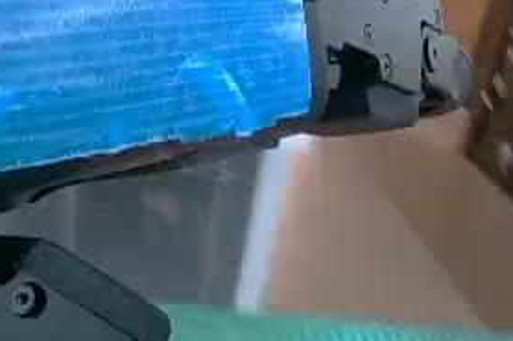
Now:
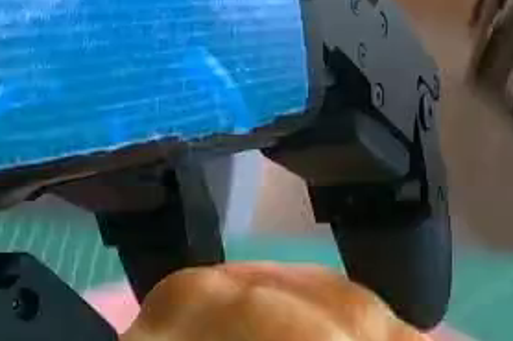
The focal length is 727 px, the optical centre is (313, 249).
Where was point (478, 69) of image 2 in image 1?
[468, 146]
